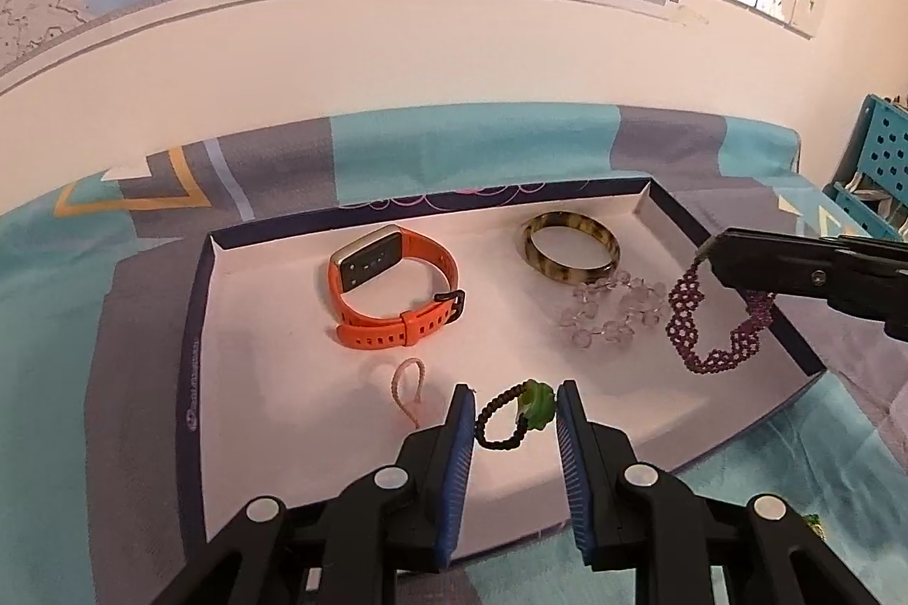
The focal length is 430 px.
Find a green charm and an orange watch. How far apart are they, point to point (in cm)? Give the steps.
Green charm: at (537, 399), depth ≈ 12.2 cm
Orange watch: at (378, 251), depth ≈ 21.4 cm
Gap in the image plane ≈ 9.2 cm
Depth gap = 21.4 − 12.2 = 9.2 cm
Straight-line distance = √(gap in the image plane² + depth gap²) = √(9.2² + 9.2²) = 13.0 cm
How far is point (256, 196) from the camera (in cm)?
26.5
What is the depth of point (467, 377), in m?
0.191
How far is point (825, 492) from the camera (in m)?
0.164
